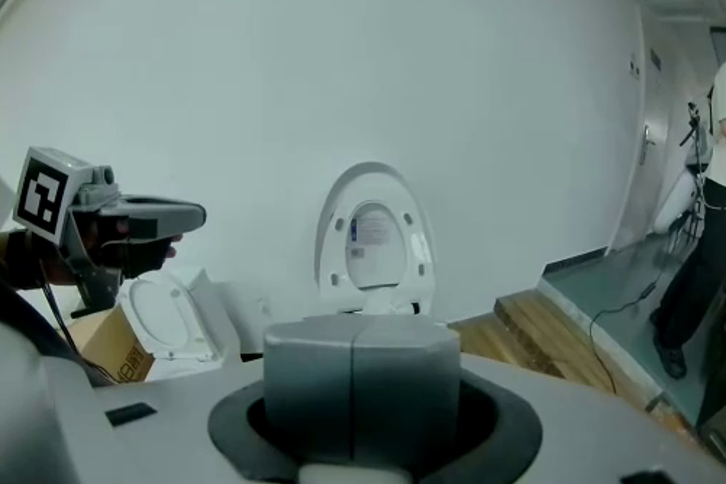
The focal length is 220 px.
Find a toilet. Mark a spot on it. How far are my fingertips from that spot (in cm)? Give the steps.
Where the fingertips would meet: pixel (363, 345), depth ≈ 10.7 cm
Toilet: pixel (373, 255), depth ≈ 80.0 cm
Forward = object depth - fingertip depth = 80.0 - 10.7 = 69.3 cm
Right of the fingertips ≈ -0.9 cm
Down from the fingertips ≈ -0.4 cm
Straight-line distance = sqrt(forward^2 + right^2 + down^2) = sqrt(69.3^2 + (-0.9)^2 + (-0.4)^2) = 69.3 cm
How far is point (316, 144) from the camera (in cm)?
70.5
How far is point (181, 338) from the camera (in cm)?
62.2
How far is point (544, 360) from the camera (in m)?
0.873
